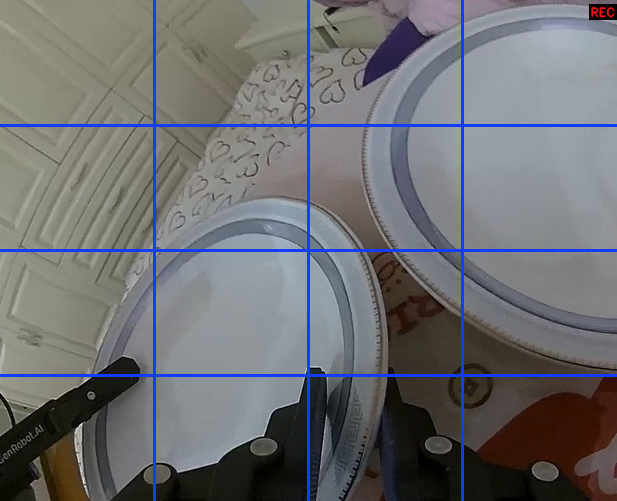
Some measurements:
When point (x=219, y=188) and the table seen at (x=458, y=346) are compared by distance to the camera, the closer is the table seen at (x=458, y=346).
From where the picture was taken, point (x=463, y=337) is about 121 millimeters away.
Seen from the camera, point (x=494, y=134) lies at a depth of 152 millimeters.
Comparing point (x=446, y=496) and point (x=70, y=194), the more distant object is point (x=70, y=194).
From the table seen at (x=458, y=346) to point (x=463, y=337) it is 4 millimeters.
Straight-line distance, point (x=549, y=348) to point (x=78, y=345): 1837 millimeters.
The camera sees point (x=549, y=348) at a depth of 77 millimeters.
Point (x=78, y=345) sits 1405 millimeters from the camera.
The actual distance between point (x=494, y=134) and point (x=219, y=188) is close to 1053 millimeters.
